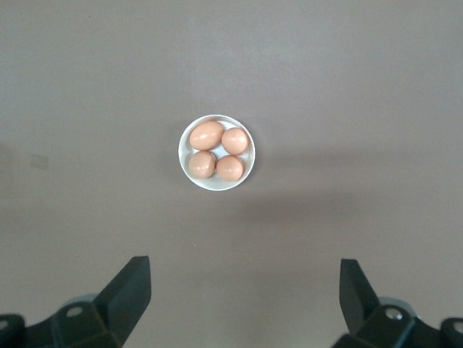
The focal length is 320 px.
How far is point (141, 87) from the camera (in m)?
0.534
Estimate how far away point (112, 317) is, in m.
0.115
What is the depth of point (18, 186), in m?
0.560
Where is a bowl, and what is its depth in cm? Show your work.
Position in the image: (214, 182)
Endpoints: (178, 152), (255, 152)
Apparent size = 255 − 178 = 77 px
True size ≈ 12.2 cm
Distance = focal length × true size ÷ apparent size = 320 × 12.2 ÷ 77 = 50.7 cm
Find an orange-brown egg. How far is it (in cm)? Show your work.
Position in the image: (201, 166)
Endpoints: (189, 163), (215, 166)
Apparent size = √((215 − 189)² + (166 − 163)²) = 26 px
True size ≈ 4.0 cm
Distance = focal length × true size ÷ apparent size = 320 × 4.0 ÷ 26 = 49.2 cm
